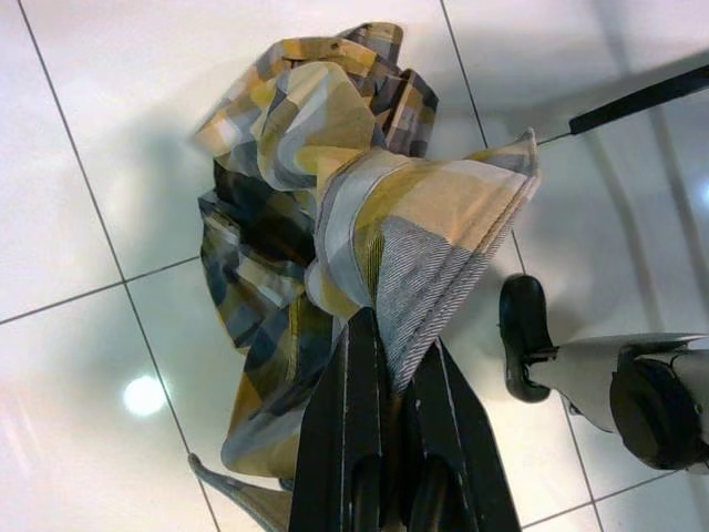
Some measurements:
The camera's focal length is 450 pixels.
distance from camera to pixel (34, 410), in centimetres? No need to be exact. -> 66
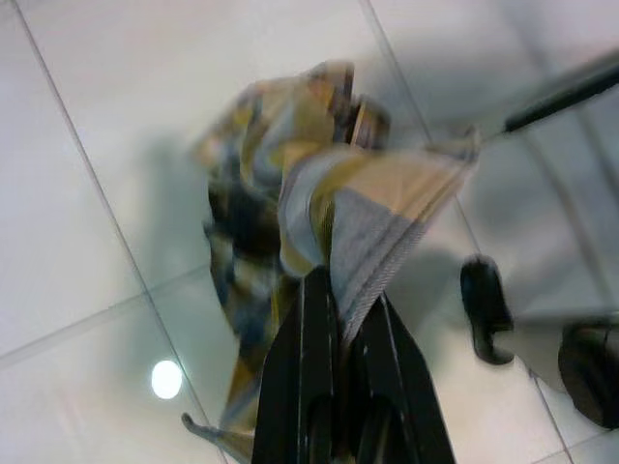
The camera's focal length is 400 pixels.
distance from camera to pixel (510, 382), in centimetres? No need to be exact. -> 70
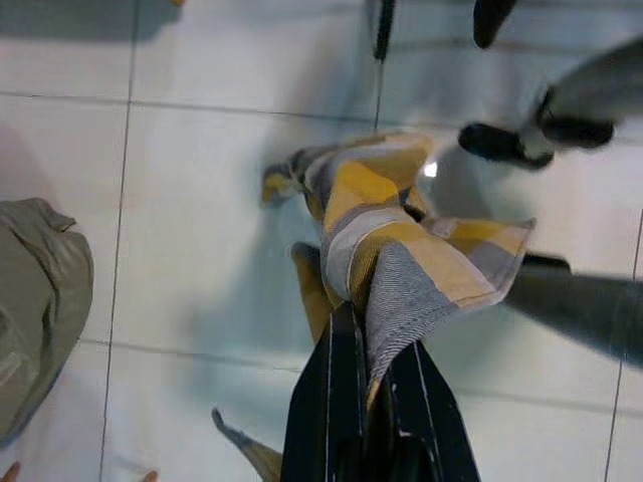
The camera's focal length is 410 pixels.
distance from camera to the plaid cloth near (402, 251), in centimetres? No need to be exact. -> 10
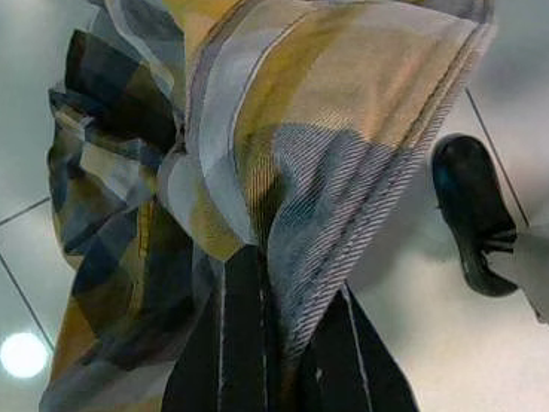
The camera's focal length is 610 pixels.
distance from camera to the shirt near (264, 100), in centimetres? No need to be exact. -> 10
